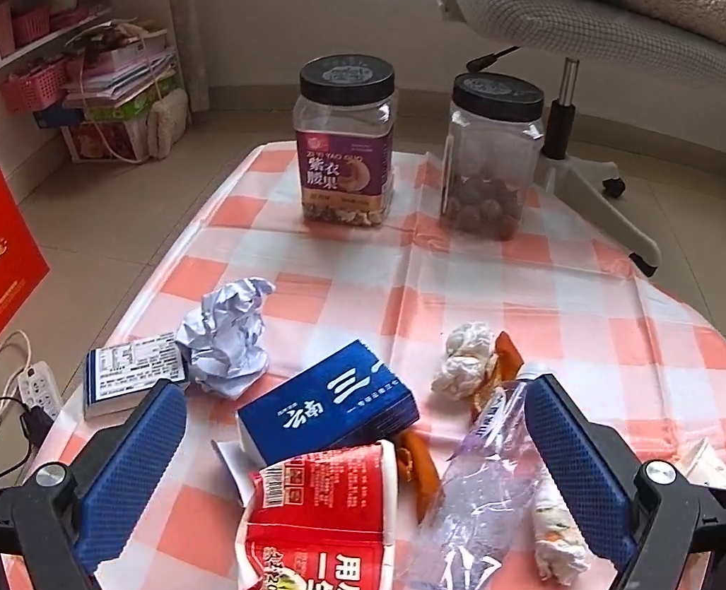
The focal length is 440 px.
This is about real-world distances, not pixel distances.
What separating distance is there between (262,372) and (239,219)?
0.224 m

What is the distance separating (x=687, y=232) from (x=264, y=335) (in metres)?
1.066

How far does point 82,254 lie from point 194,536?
0.836 meters

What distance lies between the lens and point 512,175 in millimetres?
404

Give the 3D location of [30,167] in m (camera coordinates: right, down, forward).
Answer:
(-1.047, -0.379, 1.030)

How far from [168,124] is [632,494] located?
4.193 feet

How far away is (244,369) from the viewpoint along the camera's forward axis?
1.048ft

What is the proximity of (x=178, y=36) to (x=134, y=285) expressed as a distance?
0.805m

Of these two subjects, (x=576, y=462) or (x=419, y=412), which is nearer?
(x=576, y=462)

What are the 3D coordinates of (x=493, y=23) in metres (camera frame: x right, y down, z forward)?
(0.153, -0.311, 0.417)

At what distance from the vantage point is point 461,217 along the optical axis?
454 millimetres

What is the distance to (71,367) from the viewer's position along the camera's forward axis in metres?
0.640

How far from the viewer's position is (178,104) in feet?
3.655

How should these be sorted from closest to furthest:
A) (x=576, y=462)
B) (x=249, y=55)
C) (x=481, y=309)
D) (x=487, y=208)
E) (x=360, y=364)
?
1. (x=576, y=462)
2. (x=360, y=364)
3. (x=481, y=309)
4. (x=487, y=208)
5. (x=249, y=55)

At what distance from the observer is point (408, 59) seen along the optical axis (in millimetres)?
1129

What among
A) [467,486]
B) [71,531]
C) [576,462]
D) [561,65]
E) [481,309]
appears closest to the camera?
[71,531]

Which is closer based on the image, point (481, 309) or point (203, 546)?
point (203, 546)

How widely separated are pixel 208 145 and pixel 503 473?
1196 millimetres

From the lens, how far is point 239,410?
0.913 ft

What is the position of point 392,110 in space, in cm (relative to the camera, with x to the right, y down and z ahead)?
(2.9, -17.8, 39.6)

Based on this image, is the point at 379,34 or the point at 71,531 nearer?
the point at 71,531

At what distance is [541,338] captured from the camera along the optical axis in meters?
0.366

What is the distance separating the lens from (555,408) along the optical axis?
0.096 m
